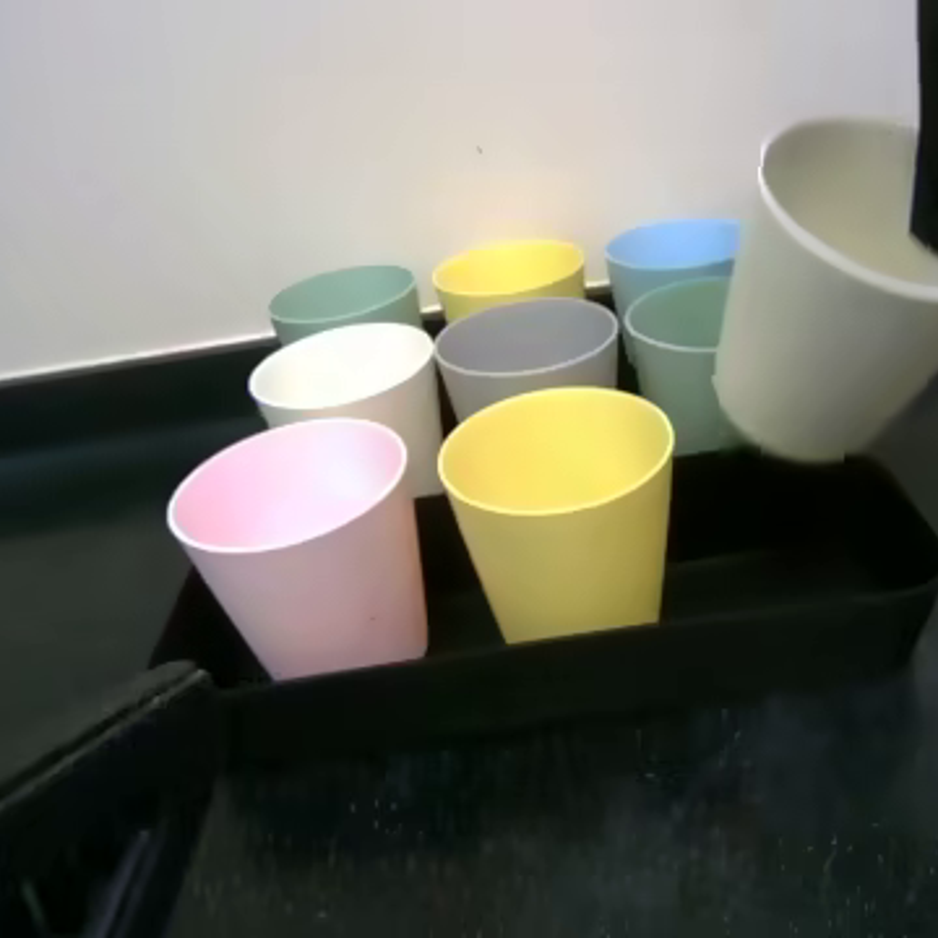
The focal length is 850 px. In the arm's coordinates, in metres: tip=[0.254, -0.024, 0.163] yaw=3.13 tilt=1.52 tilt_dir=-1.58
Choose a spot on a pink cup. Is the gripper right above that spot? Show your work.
Pink cup: pixel (293, 545)
Going straight down, the gripper lands: below the image
Error right in the image ~ -0.093 m
Error up in the image ~ 0.123 m
Image right, in the arm's axes = (cos(yaw), sin(yaw)) = (cos(3.13), sin(3.13)) = (-1.000, 0.012)
Image up, in the arm's axes = (-sin(yaw), cos(yaw)) = (-0.012, -1.000)
Move = error right * image right + error up * image up = -0.093 * (-1.000, 0.012) + 0.123 * (-0.012, -1.000) = (0.092, -0.124) m
New position = tip + move = (0.254, -0.024) + (0.092, -0.124) = (0.346, -0.148) m
Distance to move = sqrt(0.092**2 + (-0.124)**2) = 0.154 m
Lined up (within 0.02 m)? 0.154 >= 0.02, so no
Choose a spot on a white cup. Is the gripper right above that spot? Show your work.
White cup: pixel (855, 298)
Going straight down, the gripper lands: below the image
Error right in the image ~ 0.061 m
Error up in the image ~ 0.138 m
Image right, in the arm's axes = (cos(yaw), sin(yaw)) = (cos(3.13), sin(3.13)) = (-1.000, 0.012)
Image up, in the arm's axes = (-sin(yaw), cos(yaw)) = (-0.012, -1.000)
Move = error right * image right + error up * image up = 0.061 * (-1.000, 0.012) + 0.138 * (-0.012, -1.000) = (-0.063, -0.137) m
New position = tip + move = (0.254, -0.024) + (-0.063, -0.137) = (0.191, -0.161) m
Distance to move = sqrt((-0.063)**2 + (-0.137)**2) = 0.151 m
Lined up (within 0.02 m)? 0.151 >= 0.02, so no
